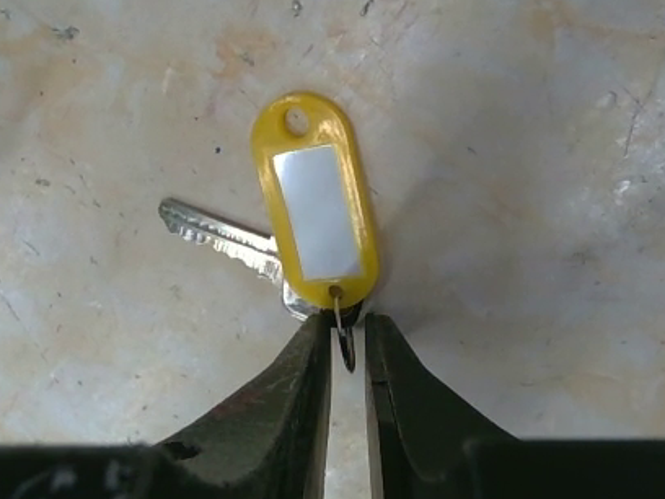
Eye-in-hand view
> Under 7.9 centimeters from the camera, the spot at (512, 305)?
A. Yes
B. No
B
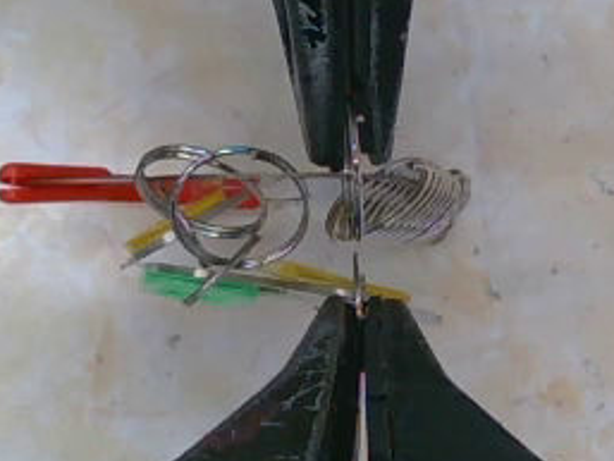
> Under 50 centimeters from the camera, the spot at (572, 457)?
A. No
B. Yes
B
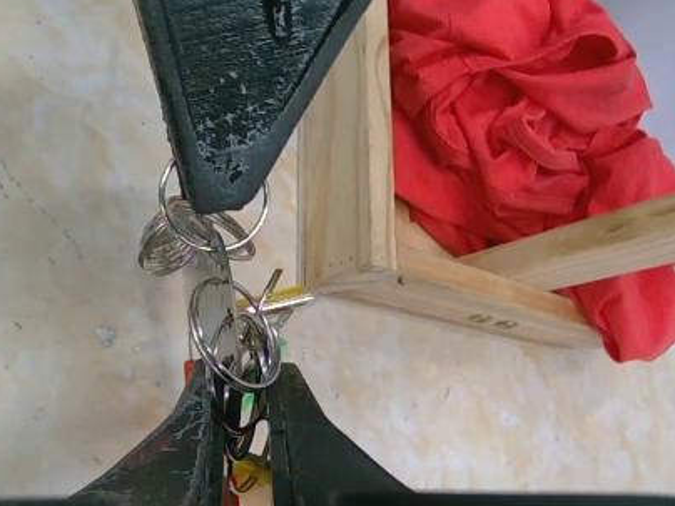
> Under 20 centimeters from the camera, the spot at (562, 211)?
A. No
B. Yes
A
